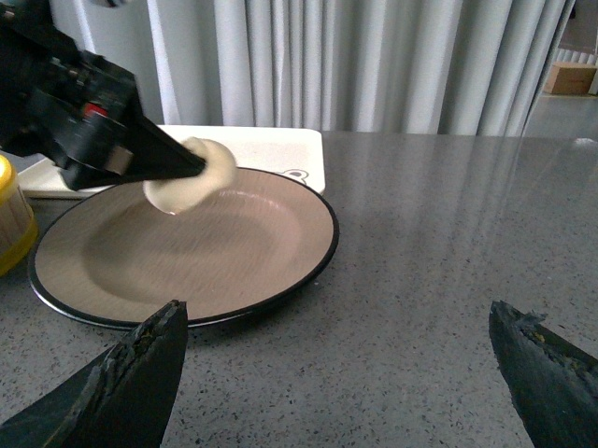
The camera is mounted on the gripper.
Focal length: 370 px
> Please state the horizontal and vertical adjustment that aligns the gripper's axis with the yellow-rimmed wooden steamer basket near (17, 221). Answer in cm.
left 25.8 centimetres, down 8.8 centimetres
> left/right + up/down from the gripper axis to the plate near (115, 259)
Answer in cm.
left 15.2 centimetres, down 9.5 centimetres
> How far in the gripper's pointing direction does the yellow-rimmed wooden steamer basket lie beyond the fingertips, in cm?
20.8 centimetres
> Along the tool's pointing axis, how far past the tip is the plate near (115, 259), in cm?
16.1 centimetres
